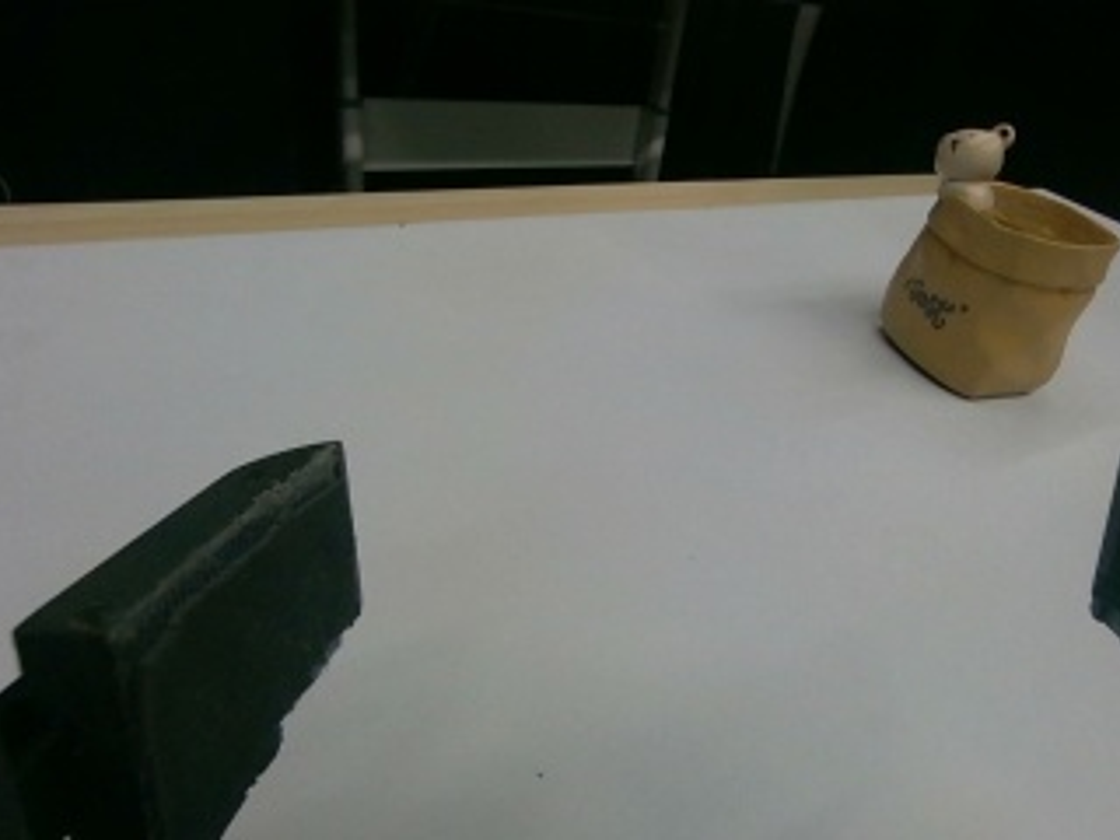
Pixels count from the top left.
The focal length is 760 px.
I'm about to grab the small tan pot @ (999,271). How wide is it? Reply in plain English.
The small tan pot @ (999,271) has a width of 7.7 centimeters.
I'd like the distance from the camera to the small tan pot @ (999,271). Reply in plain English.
The small tan pot @ (999,271) has a depth from the camera of 31.1 centimeters.
